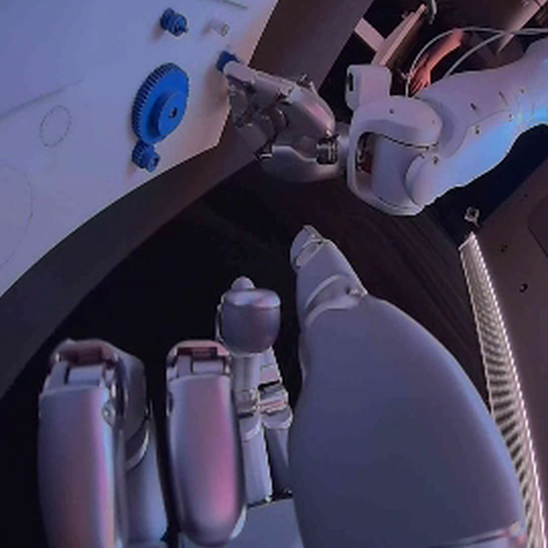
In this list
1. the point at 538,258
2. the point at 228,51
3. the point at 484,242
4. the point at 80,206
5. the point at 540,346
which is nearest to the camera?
the point at 80,206

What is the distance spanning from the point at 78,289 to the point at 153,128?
16.7 cm

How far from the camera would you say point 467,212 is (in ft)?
8.265

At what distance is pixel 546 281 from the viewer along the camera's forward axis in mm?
1421

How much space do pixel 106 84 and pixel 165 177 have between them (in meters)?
0.173

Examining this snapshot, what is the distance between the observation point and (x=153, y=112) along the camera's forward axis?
8.44 inches

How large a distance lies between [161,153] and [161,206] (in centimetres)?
9.6

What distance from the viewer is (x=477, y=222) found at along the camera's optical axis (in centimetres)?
251.0

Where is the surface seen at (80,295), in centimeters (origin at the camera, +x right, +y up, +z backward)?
(-22.7, -1.0, -28.3)

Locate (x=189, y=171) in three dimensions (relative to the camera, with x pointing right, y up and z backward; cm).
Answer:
(-12.4, 12.2, -39.3)

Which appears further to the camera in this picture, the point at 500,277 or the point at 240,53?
the point at 500,277

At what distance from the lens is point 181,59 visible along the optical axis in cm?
22.0

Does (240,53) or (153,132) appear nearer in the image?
(153,132)

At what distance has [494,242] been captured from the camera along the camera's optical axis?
2.242m

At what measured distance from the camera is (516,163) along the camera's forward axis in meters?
2.249

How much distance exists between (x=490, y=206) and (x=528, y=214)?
0.514 metres

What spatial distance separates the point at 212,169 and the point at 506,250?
2.759m

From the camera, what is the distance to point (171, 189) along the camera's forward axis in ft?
1.225

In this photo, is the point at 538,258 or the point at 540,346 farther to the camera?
the point at 538,258

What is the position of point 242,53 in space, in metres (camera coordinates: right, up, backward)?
(-0.043, 0.209, -0.295)

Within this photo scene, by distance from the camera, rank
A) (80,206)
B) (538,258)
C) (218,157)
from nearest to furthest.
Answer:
(80,206), (218,157), (538,258)

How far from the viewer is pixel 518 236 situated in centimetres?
195.7

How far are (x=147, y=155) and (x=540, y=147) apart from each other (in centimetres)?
374.3
